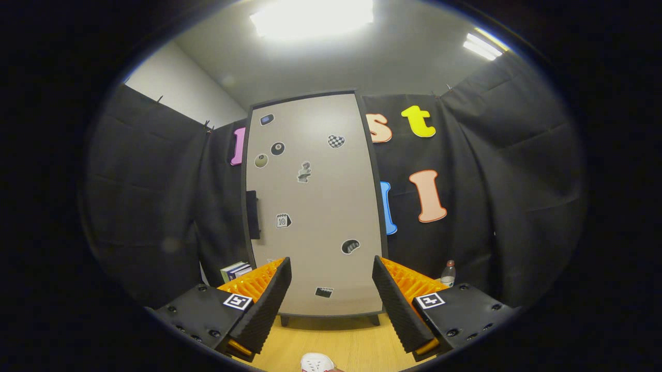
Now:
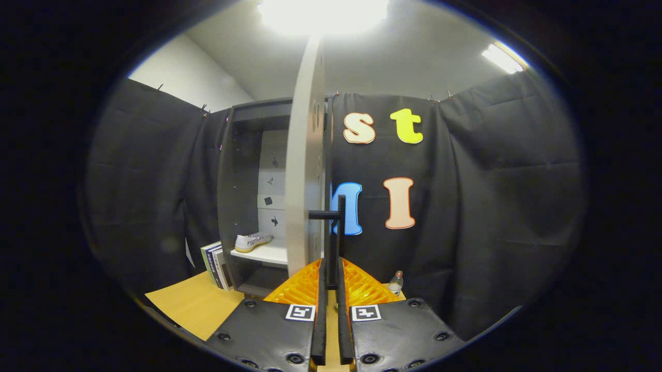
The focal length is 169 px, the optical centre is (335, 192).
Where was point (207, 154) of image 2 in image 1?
[217, 173]
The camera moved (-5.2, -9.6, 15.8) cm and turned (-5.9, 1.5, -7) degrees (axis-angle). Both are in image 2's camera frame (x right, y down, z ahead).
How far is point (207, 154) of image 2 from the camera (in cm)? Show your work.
Same point in image 1: (217, 173)
Lens distortion: too large to triangulate
Estimated depth ≈ 89.3 cm
